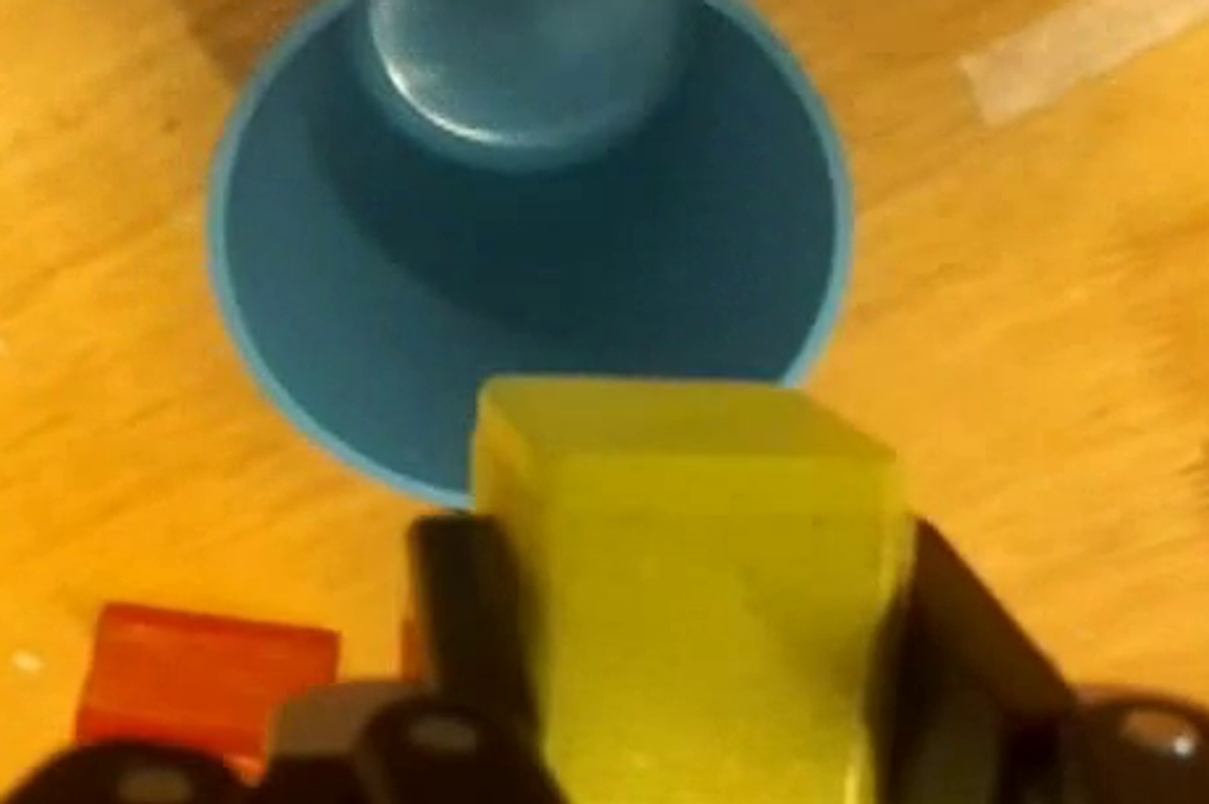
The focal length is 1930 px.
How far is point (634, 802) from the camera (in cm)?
15.1
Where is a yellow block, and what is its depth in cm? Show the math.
Pixel: (695, 503)
Opposite edges: (526, 616), (881, 616)
Size in pixels = 881 - 526 = 355 px
Physical size ≈ 2.8 cm
Distance from the camera = focal length × physical size / size in pixels = 1930 × 2.8 / 355 = 15.2 cm
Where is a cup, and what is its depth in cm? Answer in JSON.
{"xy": [529, 182], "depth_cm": 30.9}
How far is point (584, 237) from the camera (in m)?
0.29
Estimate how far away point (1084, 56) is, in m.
0.31
